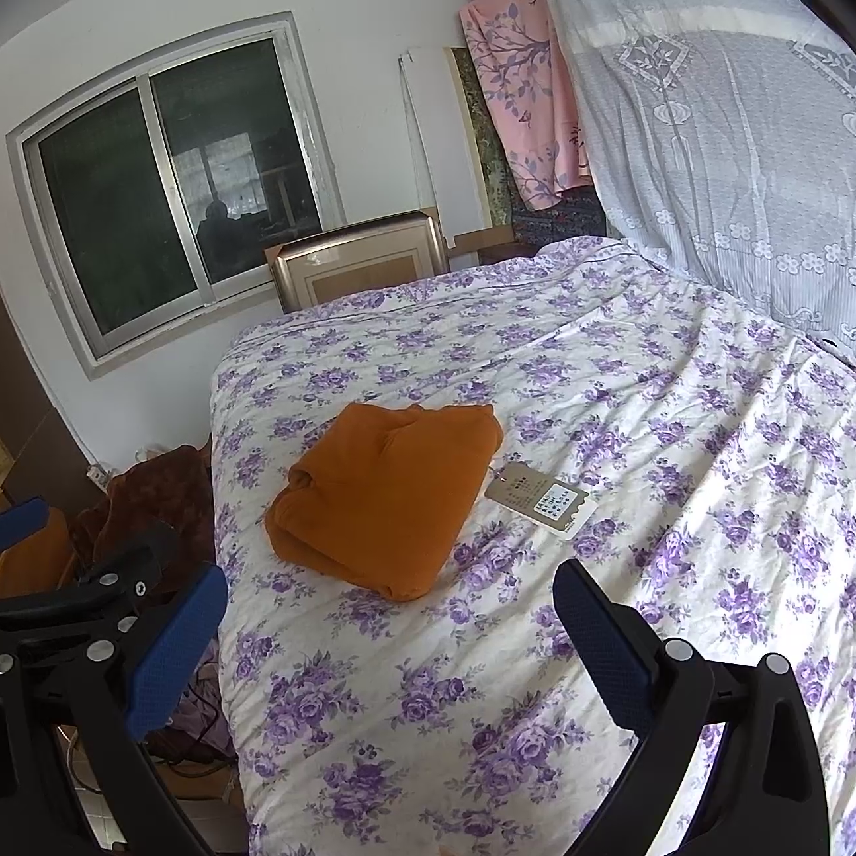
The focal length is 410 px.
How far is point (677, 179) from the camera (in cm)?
54.4
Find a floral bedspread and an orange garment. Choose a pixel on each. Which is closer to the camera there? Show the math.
Floral bedspread: pixel (471, 679), depth ≈ 22.2 cm
Orange garment: pixel (372, 509), depth ≈ 31.5 cm
Compare the depths: 22.2 < 31.5
Closer: floral bedspread
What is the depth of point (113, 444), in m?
1.469
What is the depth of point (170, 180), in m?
1.117
